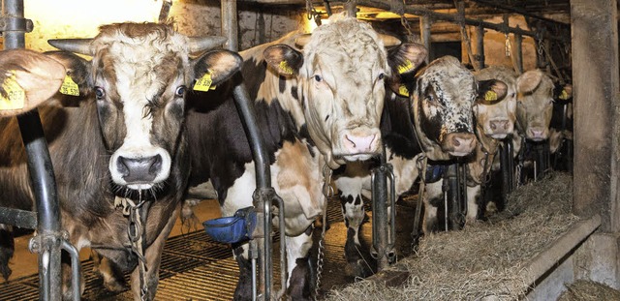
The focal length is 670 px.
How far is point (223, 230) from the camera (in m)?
3.537
